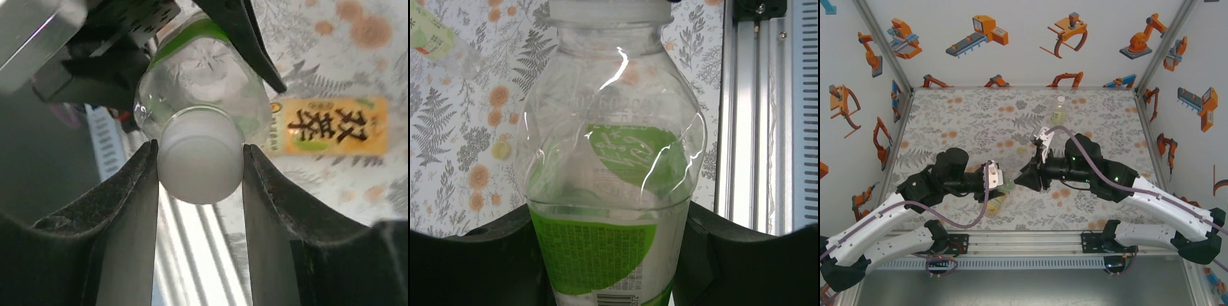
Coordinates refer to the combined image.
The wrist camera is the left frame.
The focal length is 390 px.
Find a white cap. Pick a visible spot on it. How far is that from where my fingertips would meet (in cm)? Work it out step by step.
Where the fingertips would meet: at (202, 151), depth ≈ 14.9 cm
White cap: at (200, 157), depth ≈ 13.6 cm
Ahead = object depth − fingertip depth = 13.6 − 14.9 = -1.3 cm
Right of the fingertips ≈ 0.0 cm
Down from the fingertips ≈ 0.1 cm
Distance = √(ahead² + right² + down²) = √((-1.3)² + 0.0² + 0.1²) = 1.3 cm
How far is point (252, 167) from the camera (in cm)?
11.6
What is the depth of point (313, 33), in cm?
49.7
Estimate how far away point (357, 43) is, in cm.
47.3
